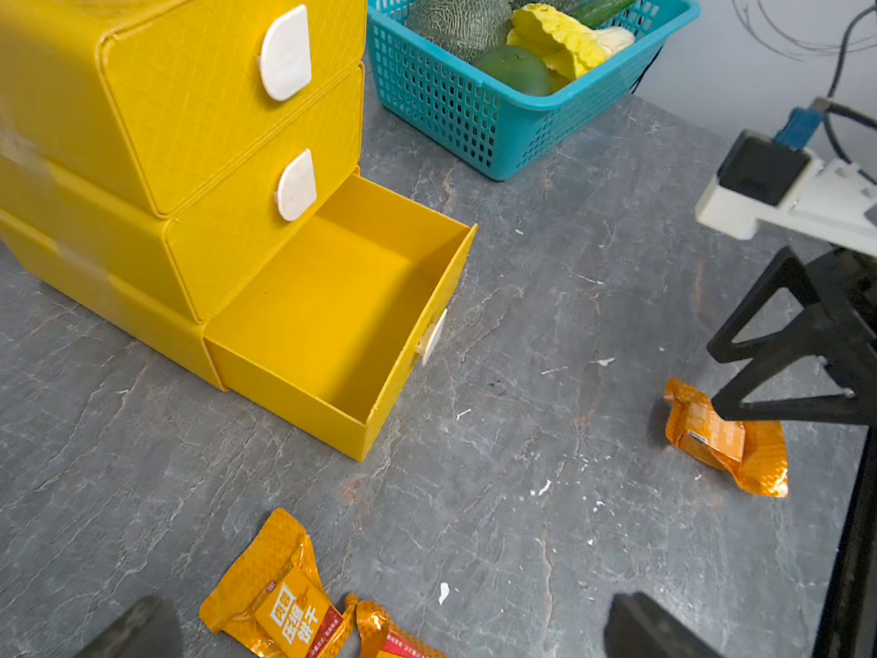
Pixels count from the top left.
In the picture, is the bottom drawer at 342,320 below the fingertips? No.
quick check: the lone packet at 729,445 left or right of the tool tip Right for the lone packet at 729,445.
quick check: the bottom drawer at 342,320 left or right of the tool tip Left for the bottom drawer at 342,320.
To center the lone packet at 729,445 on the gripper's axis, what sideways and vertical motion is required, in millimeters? In the end effector's frame, pointing the fingers straight at the lone packet at 729,445 calls for a shift of 244 mm right and 119 mm down.
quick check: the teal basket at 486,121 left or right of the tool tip Right for the teal basket at 486,121.
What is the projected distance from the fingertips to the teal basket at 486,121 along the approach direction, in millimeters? Approximately 432 mm.
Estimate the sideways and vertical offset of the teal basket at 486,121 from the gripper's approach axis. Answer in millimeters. To center the teal basket at 486,121 on the tool axis, the gripper moves 93 mm right and 72 mm up.
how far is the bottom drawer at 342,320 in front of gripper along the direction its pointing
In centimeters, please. About 28.5 cm along the axis.
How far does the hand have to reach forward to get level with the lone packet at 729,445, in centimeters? Estimated 20.5 cm.
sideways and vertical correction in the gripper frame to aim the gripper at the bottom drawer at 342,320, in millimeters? Move the gripper 39 mm left and 61 mm down.
